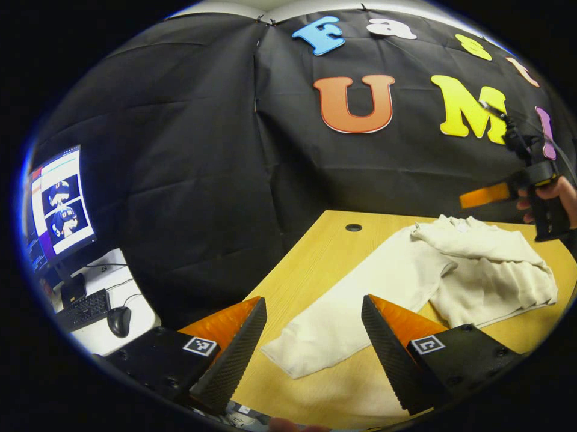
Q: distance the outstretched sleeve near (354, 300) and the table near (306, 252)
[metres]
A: approximately 0.196 m
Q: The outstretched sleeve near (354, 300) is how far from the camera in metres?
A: approximately 0.270 m
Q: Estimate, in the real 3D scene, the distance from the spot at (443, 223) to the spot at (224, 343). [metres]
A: approximately 0.672 m
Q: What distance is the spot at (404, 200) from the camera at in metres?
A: approximately 0.593 m
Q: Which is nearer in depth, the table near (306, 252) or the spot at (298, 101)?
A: the table near (306, 252)
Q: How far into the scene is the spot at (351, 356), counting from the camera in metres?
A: approximately 0.174 m
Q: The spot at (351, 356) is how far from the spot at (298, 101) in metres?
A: approximately 0.849 m
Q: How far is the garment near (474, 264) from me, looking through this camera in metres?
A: approximately 0.248 m
